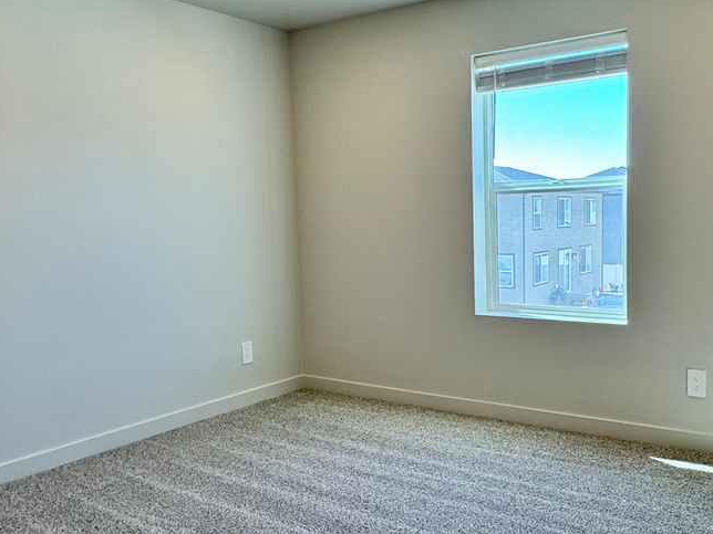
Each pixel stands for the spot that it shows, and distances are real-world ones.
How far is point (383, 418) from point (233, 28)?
7.76 feet

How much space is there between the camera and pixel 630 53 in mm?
3076

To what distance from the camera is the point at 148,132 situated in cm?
363

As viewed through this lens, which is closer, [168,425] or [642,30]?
[642,30]

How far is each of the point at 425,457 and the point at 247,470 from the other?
0.79 m

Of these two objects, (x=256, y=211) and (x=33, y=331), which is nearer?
(x=33, y=331)

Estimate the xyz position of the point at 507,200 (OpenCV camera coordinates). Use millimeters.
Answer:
(818, -358, 3657)

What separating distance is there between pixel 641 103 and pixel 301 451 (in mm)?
2260

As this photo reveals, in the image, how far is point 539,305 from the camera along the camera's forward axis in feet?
11.7

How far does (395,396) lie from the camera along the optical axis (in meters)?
4.05

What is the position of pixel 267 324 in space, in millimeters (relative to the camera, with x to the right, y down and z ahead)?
(-535, 353, 4268)

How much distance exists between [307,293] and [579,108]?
6.66ft

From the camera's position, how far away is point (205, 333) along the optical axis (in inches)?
154

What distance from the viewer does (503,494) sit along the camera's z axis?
266cm

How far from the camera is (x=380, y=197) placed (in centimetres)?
401

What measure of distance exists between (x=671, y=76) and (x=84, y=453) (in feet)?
10.6

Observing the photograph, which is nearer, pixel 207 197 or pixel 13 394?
pixel 13 394

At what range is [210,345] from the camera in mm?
3947

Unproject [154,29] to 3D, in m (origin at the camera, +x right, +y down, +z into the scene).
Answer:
(-1.02, -1.21, 3.65)

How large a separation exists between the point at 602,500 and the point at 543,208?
60.7 inches

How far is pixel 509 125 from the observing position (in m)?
3.62
